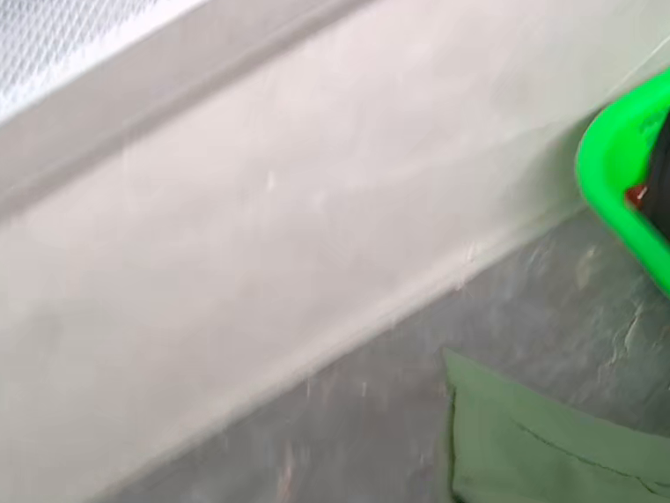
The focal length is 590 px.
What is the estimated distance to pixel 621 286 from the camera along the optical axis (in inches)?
16.01

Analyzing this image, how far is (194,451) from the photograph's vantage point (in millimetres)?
499

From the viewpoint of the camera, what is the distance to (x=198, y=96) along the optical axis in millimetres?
393

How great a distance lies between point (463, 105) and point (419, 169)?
55 mm

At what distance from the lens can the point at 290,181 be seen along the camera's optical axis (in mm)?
436

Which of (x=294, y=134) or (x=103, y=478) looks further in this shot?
(x=103, y=478)

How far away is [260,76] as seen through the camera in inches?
15.52

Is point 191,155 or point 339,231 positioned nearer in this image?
point 191,155

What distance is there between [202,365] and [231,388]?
0.032m

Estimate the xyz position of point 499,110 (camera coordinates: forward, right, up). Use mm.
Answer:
(447, 127, 100)

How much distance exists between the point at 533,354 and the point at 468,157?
0.153 meters

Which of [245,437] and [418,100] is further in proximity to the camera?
[245,437]

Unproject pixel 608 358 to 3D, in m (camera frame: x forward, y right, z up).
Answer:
(0.375, 0.189, -0.068)

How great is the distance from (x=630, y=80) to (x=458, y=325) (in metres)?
0.234

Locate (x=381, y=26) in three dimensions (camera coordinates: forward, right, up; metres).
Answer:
(0.395, 0.034, 0.132)

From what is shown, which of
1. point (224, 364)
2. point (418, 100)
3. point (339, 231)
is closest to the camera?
point (418, 100)

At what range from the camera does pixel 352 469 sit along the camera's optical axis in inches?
16.45

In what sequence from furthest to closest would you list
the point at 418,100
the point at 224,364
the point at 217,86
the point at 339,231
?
the point at 224,364 → the point at 339,231 → the point at 418,100 → the point at 217,86

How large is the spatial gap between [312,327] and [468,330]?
13.5 cm

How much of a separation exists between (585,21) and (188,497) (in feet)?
1.472

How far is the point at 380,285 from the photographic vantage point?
19.80 inches

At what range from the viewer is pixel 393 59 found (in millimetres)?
408

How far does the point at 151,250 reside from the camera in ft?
1.441
